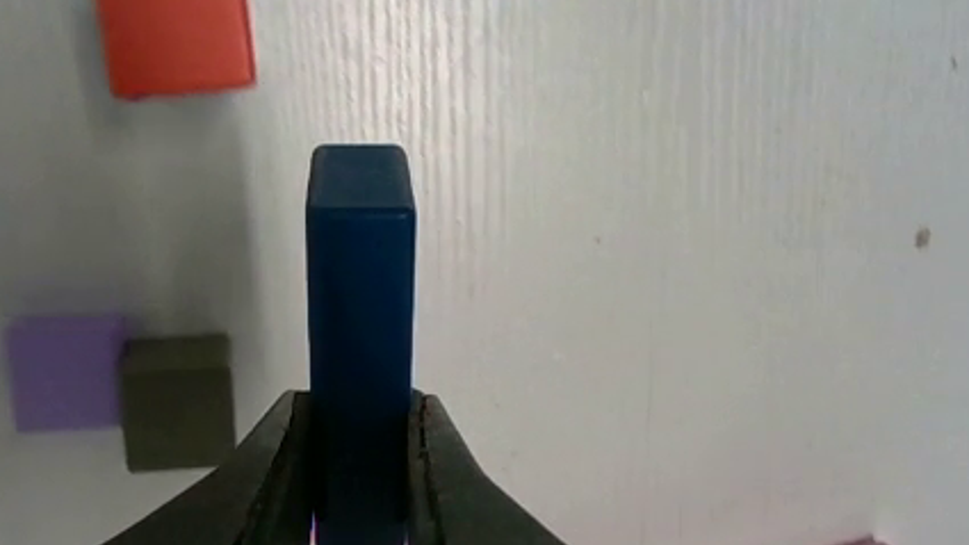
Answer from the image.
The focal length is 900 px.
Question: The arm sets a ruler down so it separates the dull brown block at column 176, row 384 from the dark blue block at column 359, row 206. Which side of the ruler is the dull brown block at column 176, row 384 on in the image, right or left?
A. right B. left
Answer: B

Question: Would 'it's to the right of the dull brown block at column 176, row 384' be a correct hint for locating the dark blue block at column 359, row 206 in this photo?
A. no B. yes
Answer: B

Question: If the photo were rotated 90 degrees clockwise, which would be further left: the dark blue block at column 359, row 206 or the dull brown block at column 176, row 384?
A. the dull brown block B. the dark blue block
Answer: A

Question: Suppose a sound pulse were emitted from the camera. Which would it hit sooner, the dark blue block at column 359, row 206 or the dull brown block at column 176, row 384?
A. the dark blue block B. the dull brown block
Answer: A

